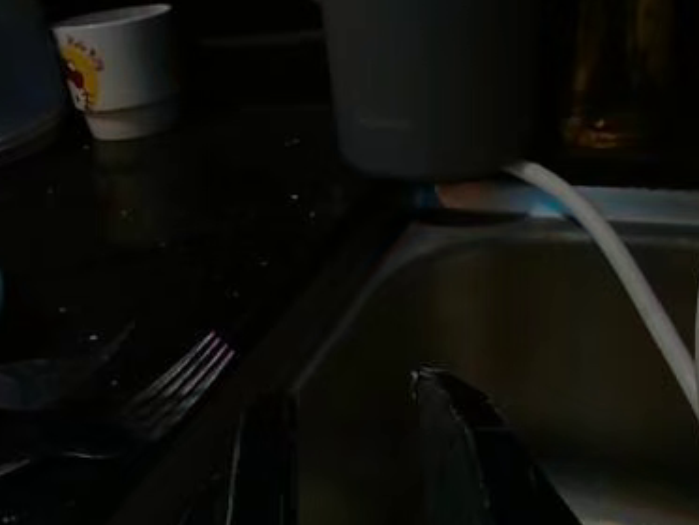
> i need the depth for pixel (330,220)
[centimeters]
36.7 centimeters
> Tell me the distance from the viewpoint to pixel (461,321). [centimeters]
39.1 centimeters
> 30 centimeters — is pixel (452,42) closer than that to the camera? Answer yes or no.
no
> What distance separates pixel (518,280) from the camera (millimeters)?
390 millimeters
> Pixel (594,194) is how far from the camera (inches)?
15.6 inches
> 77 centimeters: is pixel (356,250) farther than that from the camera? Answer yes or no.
no
